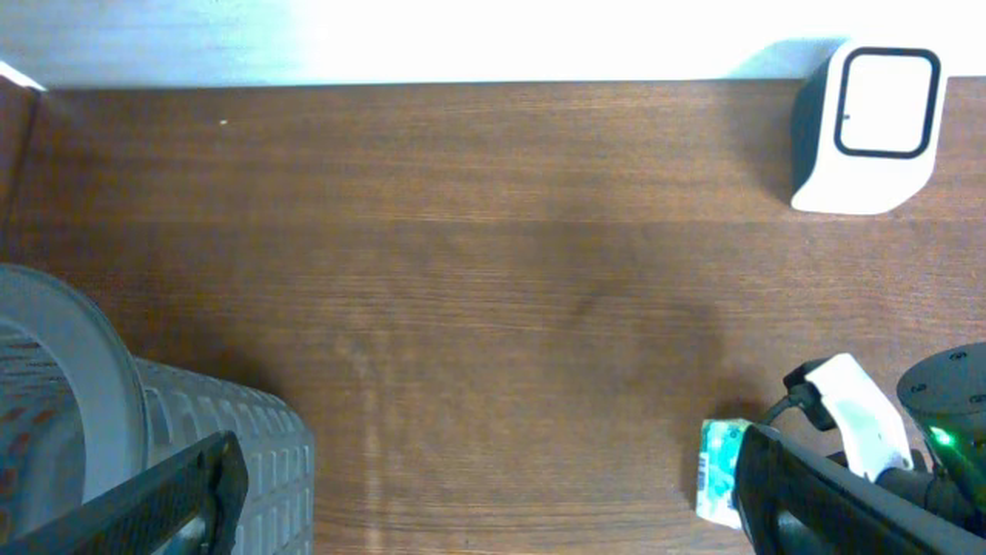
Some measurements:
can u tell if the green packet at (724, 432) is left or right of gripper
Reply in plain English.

The lateral correction needed for the green packet at (724, 432) is to the right.

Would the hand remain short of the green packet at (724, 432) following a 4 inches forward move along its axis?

yes

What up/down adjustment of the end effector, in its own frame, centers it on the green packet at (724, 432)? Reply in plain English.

The up/down offset of the green packet at (724, 432) from the tool axis, in the gripper's own frame, is 8.4 inches down.

